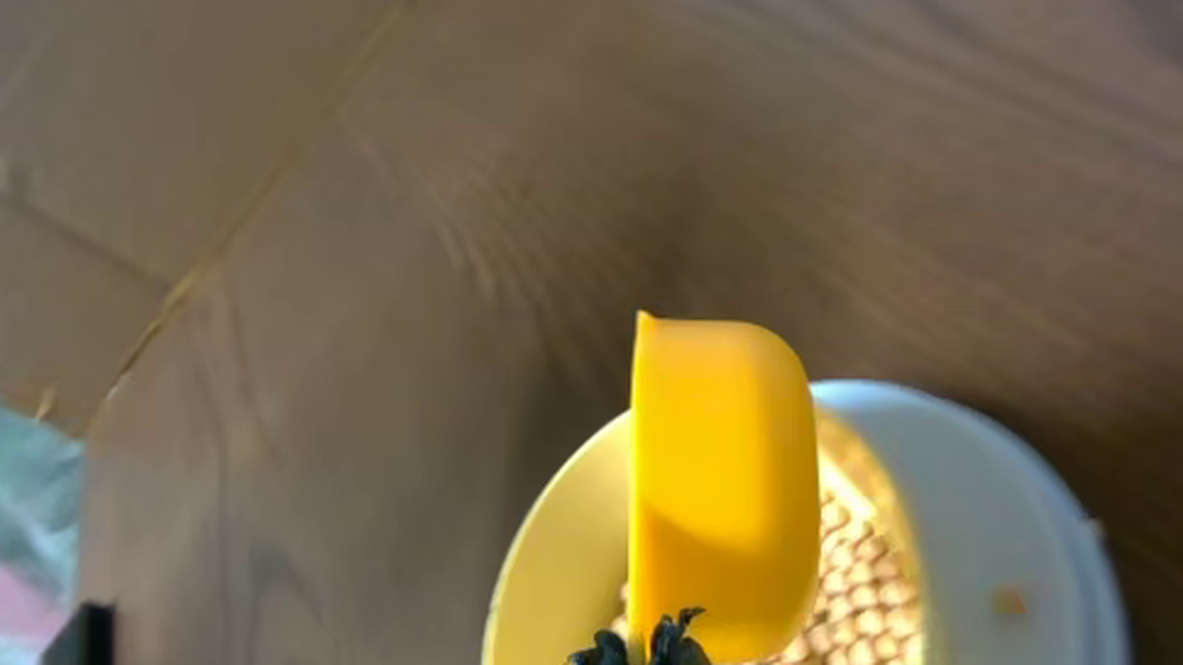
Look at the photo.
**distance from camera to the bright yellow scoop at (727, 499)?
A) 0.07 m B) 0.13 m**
B)

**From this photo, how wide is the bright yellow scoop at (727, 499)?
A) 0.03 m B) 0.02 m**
A)

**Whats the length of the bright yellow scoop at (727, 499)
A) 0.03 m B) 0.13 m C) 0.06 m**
C)

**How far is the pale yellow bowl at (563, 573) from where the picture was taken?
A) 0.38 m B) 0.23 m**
B)

